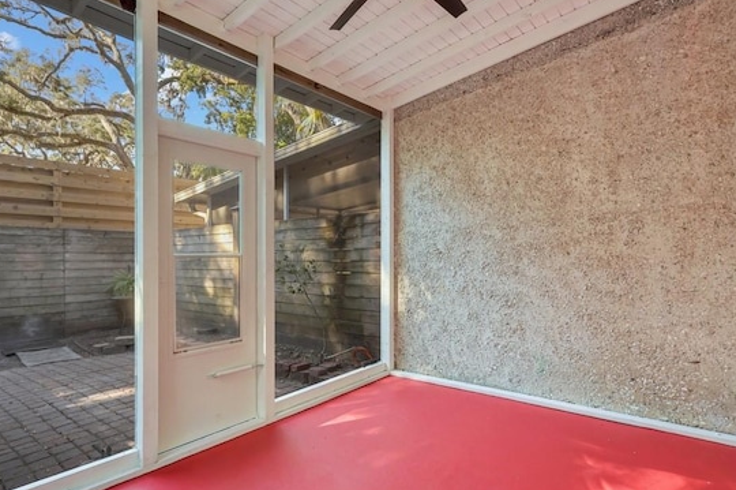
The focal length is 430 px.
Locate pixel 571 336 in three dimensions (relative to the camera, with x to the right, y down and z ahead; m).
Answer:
(1.63, 0.73, 3.45)

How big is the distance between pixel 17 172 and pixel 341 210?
3.26 meters

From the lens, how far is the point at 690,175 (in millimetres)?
3032

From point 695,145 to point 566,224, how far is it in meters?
0.97

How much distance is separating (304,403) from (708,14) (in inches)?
160

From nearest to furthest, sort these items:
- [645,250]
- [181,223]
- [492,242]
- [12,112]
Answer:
[12,112] < [181,223] < [645,250] < [492,242]

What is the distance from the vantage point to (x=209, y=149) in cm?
286

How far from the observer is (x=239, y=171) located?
3.06 m

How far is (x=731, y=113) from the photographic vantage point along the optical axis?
2.90 meters

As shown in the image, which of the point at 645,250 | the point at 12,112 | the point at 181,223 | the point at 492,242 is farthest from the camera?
the point at 492,242

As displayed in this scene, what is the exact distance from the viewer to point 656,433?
297cm

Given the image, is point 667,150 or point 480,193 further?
point 480,193

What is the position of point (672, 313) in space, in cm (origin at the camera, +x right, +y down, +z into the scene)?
(215, 48, 307)

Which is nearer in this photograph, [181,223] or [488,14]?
[181,223]

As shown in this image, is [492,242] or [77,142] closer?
[77,142]

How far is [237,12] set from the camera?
9.33 feet

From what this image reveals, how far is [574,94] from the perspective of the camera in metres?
3.48

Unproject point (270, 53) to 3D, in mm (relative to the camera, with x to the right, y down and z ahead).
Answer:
(-734, -1429, 3191)

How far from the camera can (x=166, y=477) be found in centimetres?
235

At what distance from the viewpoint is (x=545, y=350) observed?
3.56 metres

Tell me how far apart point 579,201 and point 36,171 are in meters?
3.66

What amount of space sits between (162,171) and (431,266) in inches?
102

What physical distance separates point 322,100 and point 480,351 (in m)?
2.75
